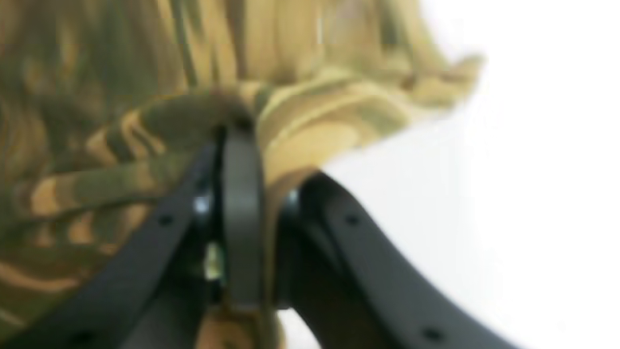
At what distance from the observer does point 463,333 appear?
60 millimetres

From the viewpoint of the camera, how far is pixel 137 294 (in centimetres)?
6.3

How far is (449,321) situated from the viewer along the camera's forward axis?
0.203 ft

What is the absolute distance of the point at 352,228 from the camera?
3.23 inches

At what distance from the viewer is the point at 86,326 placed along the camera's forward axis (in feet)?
0.18

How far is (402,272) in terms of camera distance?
0.07 m

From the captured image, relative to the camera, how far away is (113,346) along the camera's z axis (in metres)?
0.05

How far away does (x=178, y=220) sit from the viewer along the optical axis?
0.08 m

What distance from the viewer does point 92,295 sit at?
62mm
